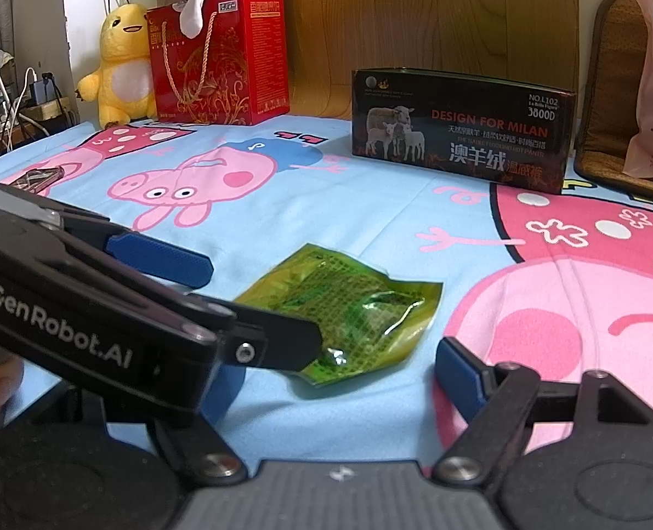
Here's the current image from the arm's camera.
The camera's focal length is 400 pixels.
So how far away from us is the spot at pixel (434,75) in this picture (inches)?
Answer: Depth: 12.1 in.
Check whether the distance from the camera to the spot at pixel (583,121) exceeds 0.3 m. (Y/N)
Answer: Y
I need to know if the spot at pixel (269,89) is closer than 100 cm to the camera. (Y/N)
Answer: Y
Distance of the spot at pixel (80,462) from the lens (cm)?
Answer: I'd estimate 5.1 cm.
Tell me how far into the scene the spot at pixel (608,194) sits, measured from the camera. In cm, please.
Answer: Somewhere near 29.4 cm.
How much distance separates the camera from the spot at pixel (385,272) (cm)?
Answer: The camera is 21.0 cm from the spot at pixel (385,272).
